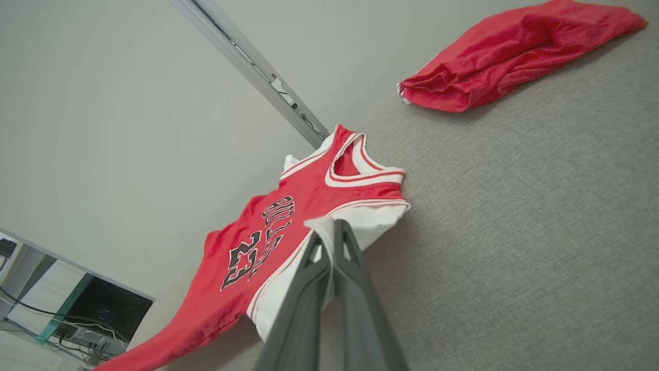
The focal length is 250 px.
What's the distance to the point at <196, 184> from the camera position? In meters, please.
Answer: 0.837 m
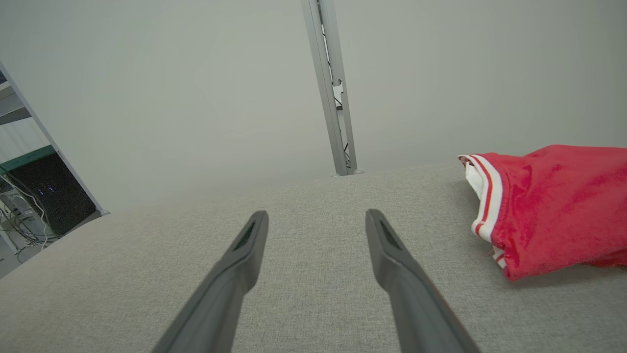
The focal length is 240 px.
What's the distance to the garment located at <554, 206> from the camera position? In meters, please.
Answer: 0.196 m
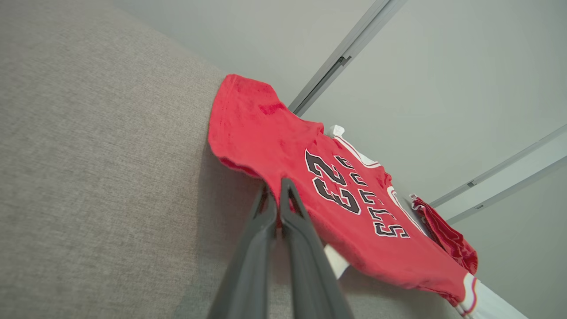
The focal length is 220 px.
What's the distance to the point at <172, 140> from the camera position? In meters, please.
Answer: 0.189 m
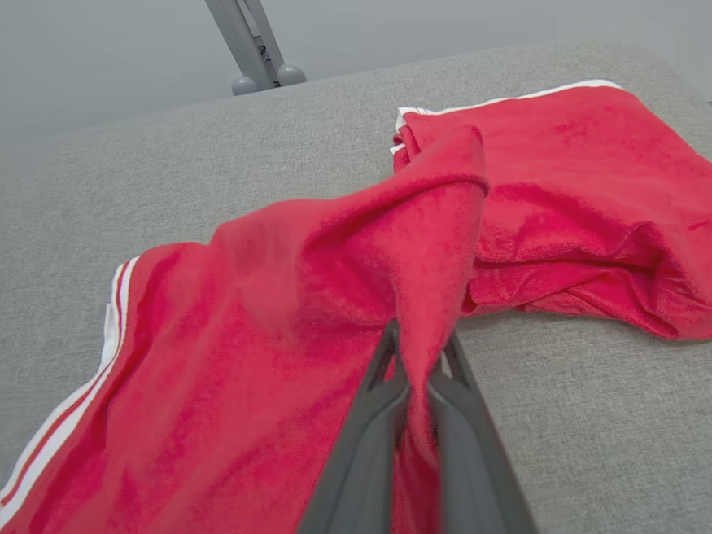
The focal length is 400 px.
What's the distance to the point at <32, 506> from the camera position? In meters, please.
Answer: 0.173 m
